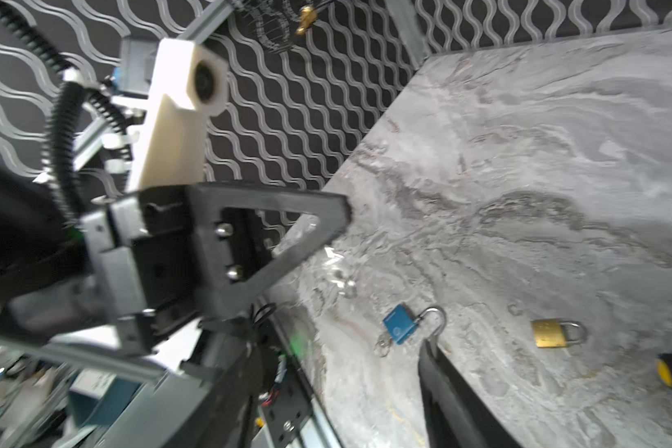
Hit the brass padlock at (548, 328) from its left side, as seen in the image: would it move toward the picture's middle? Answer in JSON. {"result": "no"}
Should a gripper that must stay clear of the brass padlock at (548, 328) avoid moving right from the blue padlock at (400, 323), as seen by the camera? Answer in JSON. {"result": "yes"}
